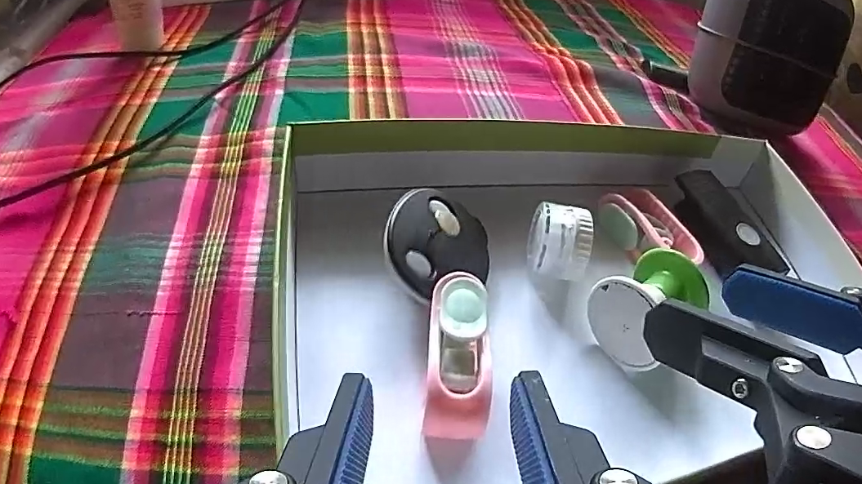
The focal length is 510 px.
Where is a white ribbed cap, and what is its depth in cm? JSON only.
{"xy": [560, 238], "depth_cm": 17.0}
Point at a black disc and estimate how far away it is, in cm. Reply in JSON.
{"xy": [437, 238], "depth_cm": 16.4}
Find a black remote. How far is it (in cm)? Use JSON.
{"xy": [727, 222], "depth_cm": 19.3}
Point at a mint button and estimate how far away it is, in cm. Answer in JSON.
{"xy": [462, 312], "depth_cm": 14.7}
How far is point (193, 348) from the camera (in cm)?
15.1
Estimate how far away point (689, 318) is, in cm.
12.2
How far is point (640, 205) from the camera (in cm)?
20.8
